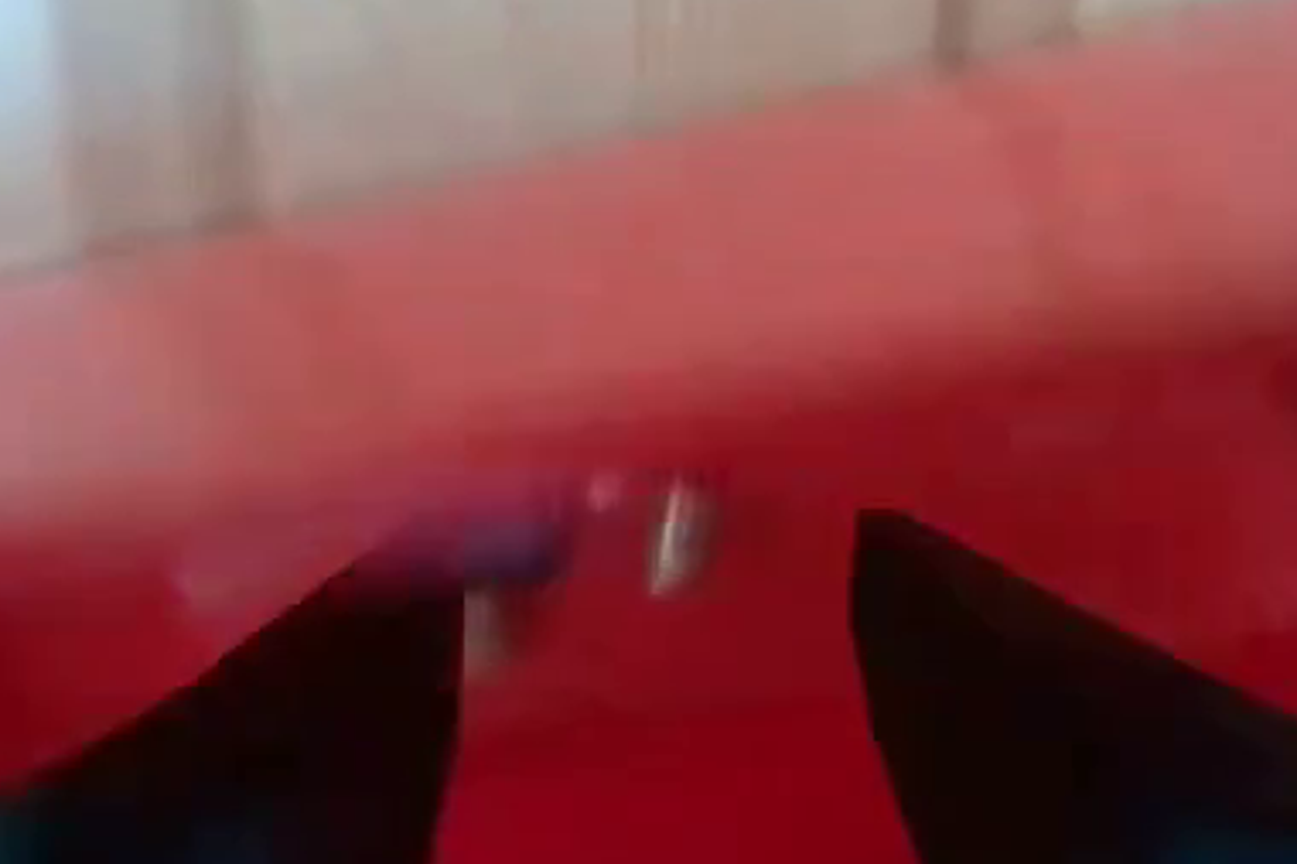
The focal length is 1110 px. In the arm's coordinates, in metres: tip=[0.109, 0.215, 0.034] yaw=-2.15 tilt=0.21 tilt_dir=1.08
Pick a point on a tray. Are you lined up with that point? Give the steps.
Tray: at (848, 271)
Spot straight below the gripper: (706, 419)
Offset right in the picture: about 0.016 m
Offset up in the picture: about 0.020 m
Picture right, in the arm's axes = (cos(yaw), sin(yaw)) = (cos(-2.15), sin(-2.15)) = (-0.547, -0.837)
Picture up, in the arm's axes = (-sin(yaw), cos(yaw)) = (0.837, -0.547)
Move = offset right * picture right + offset up * picture up = 0.016 * (-0.547, -0.837) + 0.020 * (0.837, -0.547) = (0.008, -0.024) m
New position = tip + move = (0.109, 0.215) + (0.008, -0.024) = (0.117, 0.191) m
Length of the move = sqrt(0.008^2 + (-0.024)^2) = 0.025 m
Lined up (within 0.02 m)? 0.025 >= 0.02, so no
